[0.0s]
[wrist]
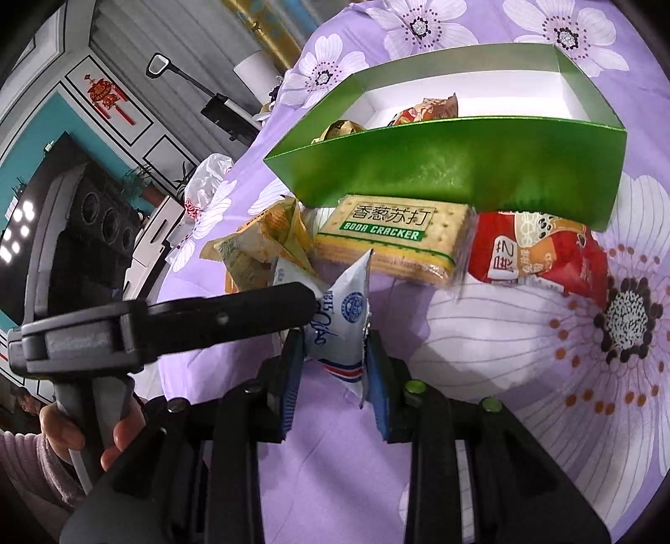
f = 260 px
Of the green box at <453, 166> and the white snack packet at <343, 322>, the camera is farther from the green box.
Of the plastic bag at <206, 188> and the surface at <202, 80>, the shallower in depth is the plastic bag at <206, 188>.
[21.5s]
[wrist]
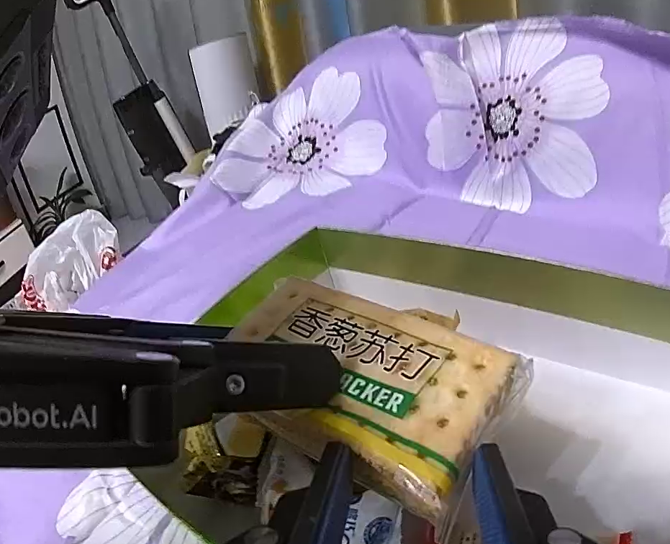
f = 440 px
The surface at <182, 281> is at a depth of 42.9 centimeters.
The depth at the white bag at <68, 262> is 74.1 centimeters.
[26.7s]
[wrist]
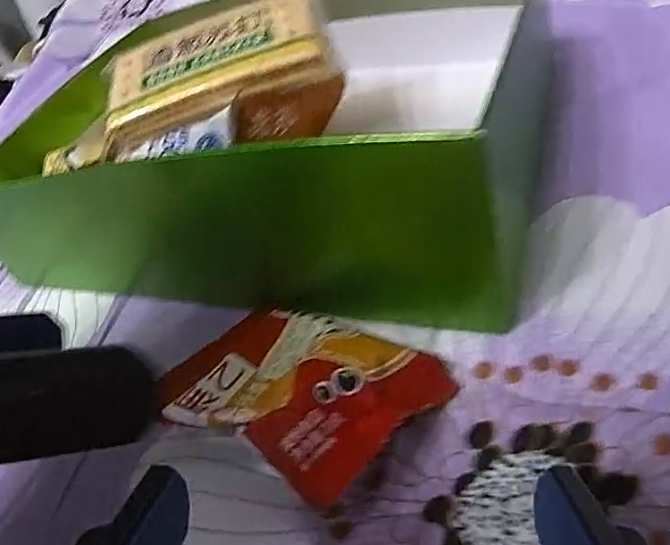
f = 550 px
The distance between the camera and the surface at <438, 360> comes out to 16.1 centimeters.
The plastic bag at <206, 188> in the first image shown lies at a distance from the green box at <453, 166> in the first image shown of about 83.9 centimeters.
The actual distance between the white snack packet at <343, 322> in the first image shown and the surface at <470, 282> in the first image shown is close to 7.5 centimeters.
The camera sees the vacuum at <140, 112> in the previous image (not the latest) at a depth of 120.3 centimeters.
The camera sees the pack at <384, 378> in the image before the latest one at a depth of 12.7 centimeters.
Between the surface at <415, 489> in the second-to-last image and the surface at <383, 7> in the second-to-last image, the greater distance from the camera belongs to the surface at <383, 7> in the second-to-last image.
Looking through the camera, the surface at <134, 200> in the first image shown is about 160.9 centimeters away.
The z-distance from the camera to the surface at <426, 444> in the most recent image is 14.3 centimeters.
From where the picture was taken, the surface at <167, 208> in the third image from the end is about 172.5 centimeters away.
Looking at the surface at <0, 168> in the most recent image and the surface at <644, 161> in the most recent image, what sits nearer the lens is the surface at <644, 161> in the most recent image.
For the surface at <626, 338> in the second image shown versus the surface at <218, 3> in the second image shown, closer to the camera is the surface at <626, 338> in the second image shown.
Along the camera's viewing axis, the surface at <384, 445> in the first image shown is 10.2 centimeters out.
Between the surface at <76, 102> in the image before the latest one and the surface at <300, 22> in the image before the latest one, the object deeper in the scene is the surface at <76, 102> in the image before the latest one.
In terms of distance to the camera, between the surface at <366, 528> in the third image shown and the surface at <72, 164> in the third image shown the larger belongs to the surface at <72, 164> in the third image shown.
